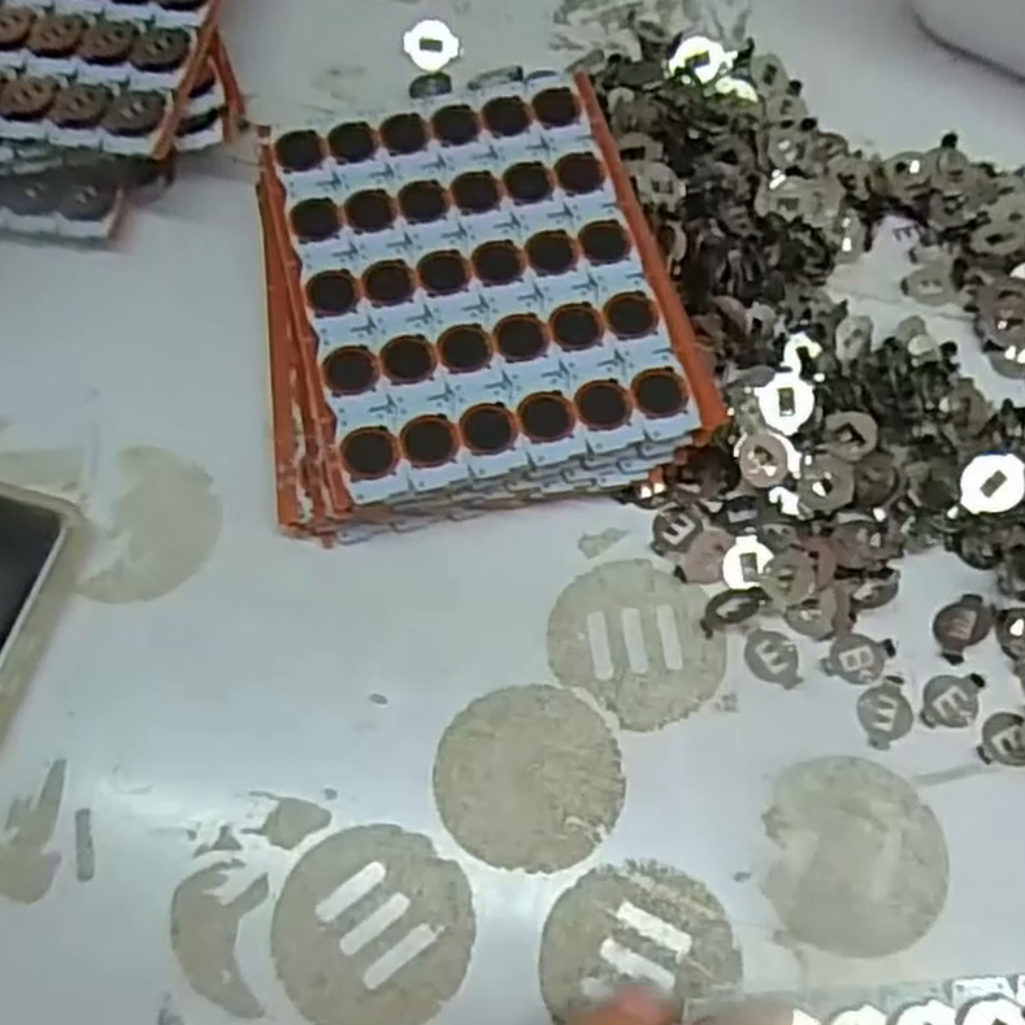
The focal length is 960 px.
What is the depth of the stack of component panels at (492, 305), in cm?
32.6
